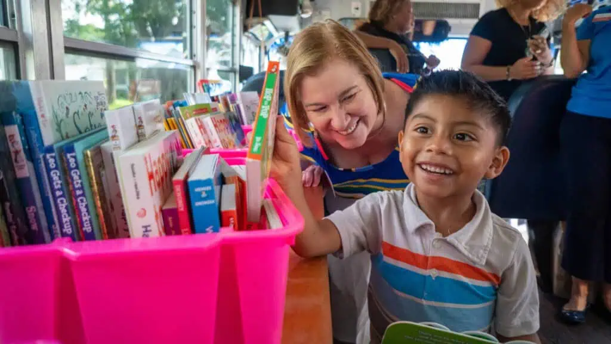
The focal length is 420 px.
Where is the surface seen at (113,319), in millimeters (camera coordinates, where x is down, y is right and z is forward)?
(167, -217, 477)

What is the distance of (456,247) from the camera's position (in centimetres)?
81

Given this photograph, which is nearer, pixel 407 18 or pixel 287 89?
pixel 287 89

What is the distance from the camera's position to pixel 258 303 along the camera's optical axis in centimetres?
51

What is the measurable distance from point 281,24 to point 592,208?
3.52 meters

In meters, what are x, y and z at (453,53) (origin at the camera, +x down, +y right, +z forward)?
(-1.42, 1.78, 5.07)

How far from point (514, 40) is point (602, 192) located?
2.58 ft

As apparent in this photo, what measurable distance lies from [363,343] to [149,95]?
160cm

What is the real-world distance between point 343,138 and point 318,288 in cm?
52

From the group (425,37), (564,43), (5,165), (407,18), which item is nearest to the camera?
(5,165)

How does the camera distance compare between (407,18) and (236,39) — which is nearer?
(407,18)

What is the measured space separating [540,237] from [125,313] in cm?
228

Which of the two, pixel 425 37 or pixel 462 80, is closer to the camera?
pixel 462 80

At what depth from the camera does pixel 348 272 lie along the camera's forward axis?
1.11m

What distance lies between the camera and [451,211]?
86 centimetres

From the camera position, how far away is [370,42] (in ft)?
7.71

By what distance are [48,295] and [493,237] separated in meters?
0.74

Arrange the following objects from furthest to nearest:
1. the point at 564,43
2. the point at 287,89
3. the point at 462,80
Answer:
the point at 564,43 → the point at 287,89 → the point at 462,80

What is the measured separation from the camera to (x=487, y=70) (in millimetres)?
2027

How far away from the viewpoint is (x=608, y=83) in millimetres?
1637

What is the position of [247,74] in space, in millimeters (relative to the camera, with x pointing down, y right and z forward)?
(-823, -489, 3576)

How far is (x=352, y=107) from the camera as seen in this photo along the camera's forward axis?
1097mm

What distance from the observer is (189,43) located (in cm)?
281
